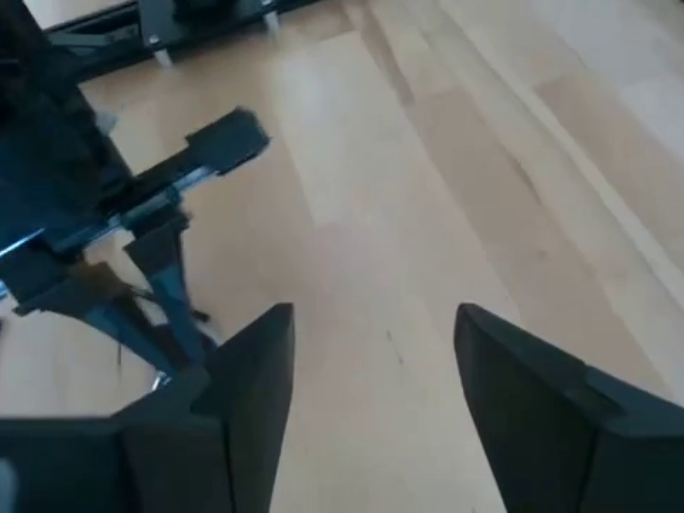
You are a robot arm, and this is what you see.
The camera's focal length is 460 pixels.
pixel (156, 178) depth estimate: 20 cm
more remote of pixel (389, 337) and pixel (395, 120): pixel (395, 120)
Euclidean pixel (251, 375)–pixel (546, 153): 33 cm
pixel (251, 375) distance from viewpoint: 7 cm
direct distance pixel (395, 120)–pixel (378, 153): 4 cm
viewer distance to pixel (288, 111): 39 cm
